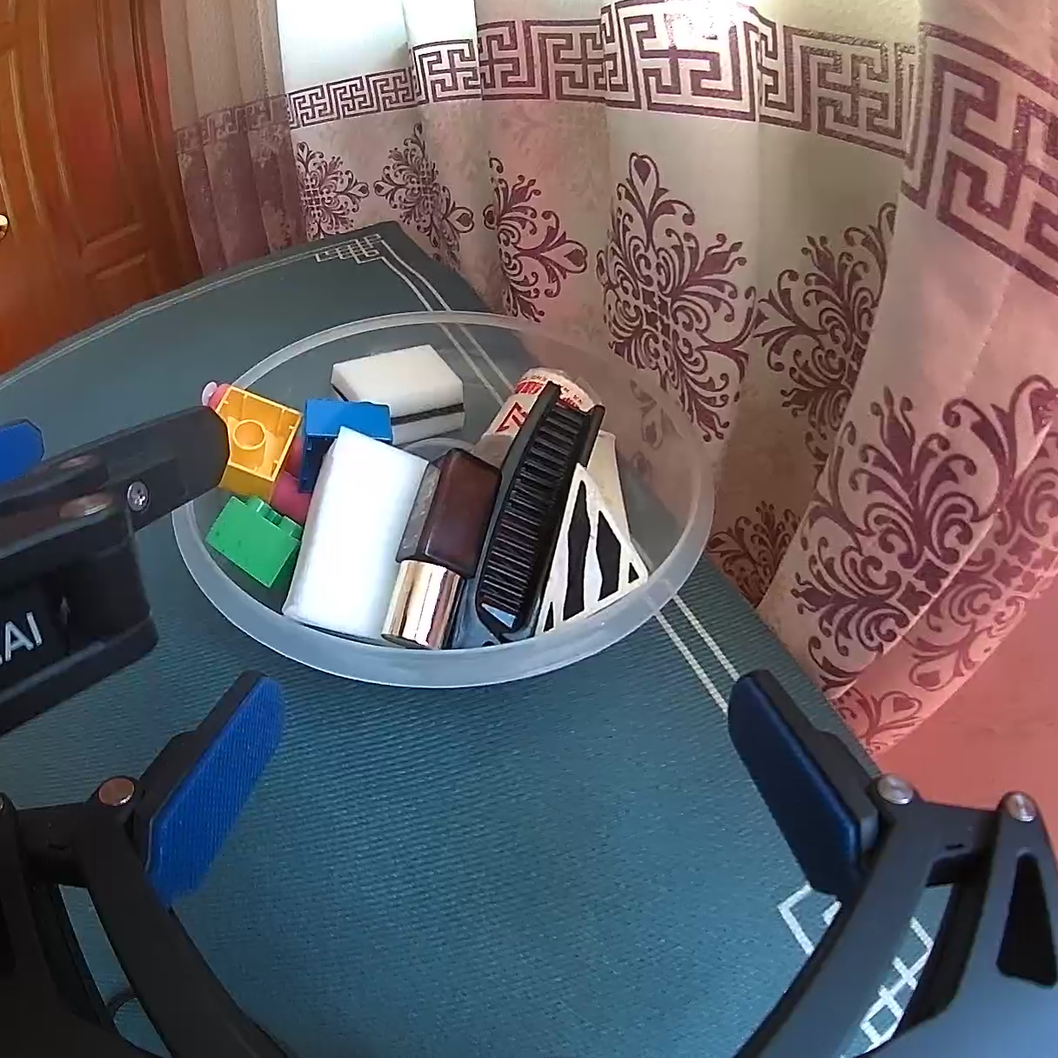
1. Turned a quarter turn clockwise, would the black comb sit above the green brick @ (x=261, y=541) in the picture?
No.
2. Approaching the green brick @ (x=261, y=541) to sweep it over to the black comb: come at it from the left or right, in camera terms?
Left.
